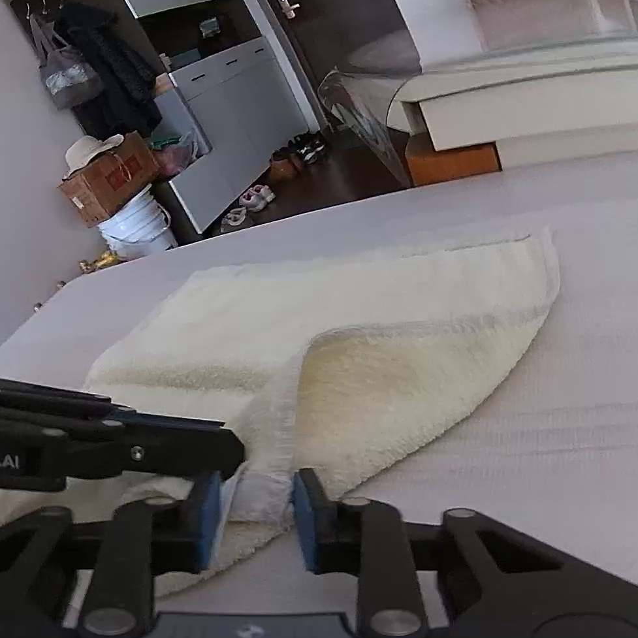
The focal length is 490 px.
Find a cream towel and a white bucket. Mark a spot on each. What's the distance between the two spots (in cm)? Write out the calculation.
Cream towel: pixel (335, 366), depth ~ 18.5 cm
White bucket: pixel (139, 230), depth ~ 206.3 cm
Difference across the image ~ 81.2 cm
Depth difference = 206.3 - 18.5 = 187.8 cm
Straight-line distance = sqrt(difference across the image**2 + depth difference**2) = sqrt(81.2**2 + 187.8**2) = 204.6 cm
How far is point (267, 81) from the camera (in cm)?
279.2
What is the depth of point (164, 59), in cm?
214.4
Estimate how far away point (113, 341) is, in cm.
36.6
